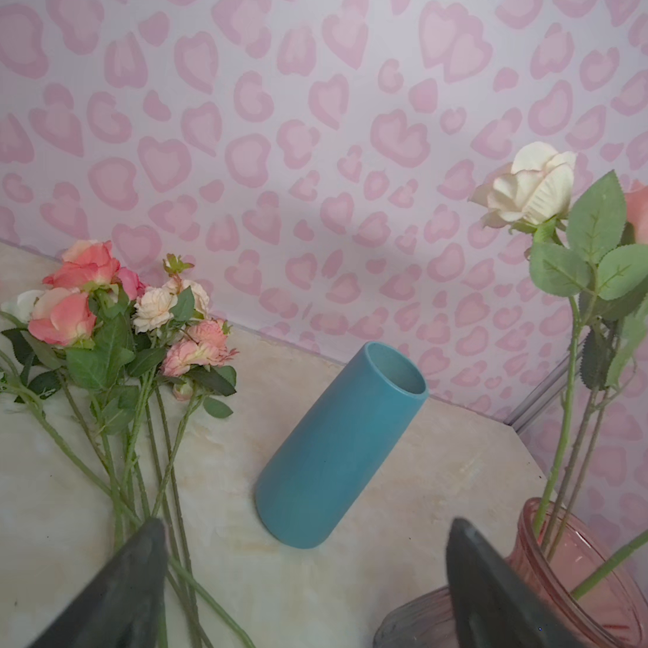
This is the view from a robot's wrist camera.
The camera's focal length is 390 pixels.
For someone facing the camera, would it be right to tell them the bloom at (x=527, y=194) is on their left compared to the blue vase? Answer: yes
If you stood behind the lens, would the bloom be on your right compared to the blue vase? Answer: yes
